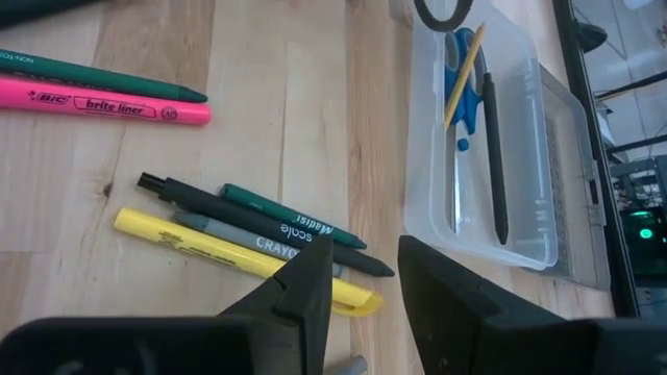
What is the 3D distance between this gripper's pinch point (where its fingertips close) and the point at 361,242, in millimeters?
87

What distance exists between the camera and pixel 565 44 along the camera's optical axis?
1.618 ft

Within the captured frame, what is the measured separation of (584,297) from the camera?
14.43 inches

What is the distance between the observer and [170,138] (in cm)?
15.2

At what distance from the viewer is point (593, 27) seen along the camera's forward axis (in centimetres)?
48.4

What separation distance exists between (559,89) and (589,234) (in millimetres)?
161

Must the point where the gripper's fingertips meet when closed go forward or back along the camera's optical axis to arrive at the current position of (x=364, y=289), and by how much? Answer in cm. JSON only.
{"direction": "forward", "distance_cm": 7.8}

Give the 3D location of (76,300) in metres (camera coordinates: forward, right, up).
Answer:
(0.122, -0.094, -0.040)

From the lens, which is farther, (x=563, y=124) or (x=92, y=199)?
(x=563, y=124)

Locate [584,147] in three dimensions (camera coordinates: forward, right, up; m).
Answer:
(0.384, 0.284, 0.049)

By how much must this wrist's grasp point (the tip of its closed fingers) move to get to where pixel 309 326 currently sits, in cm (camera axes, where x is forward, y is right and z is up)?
(-4.6, -1.6, -0.7)

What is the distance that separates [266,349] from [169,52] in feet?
0.54

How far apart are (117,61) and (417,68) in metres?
0.19

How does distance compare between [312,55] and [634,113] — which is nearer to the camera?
[312,55]

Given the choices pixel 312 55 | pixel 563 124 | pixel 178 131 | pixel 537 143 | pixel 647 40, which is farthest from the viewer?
pixel 647 40

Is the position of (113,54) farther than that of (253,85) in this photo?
No

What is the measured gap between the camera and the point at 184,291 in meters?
0.14

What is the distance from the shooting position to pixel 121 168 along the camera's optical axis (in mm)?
139

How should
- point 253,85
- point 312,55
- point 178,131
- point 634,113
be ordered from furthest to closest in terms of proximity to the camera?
point 634,113, point 312,55, point 253,85, point 178,131

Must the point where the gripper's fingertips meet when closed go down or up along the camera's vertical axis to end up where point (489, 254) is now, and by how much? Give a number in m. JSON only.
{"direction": "down", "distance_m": 0.022}

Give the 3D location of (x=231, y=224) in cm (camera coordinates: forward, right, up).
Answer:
(15.4, -4.7, -1.6)

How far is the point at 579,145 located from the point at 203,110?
411 mm

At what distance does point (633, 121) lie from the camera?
9.422 ft

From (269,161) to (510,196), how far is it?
0.22m

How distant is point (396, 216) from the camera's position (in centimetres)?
22.5

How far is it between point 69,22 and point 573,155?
453 millimetres

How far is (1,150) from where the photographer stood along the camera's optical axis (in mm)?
119
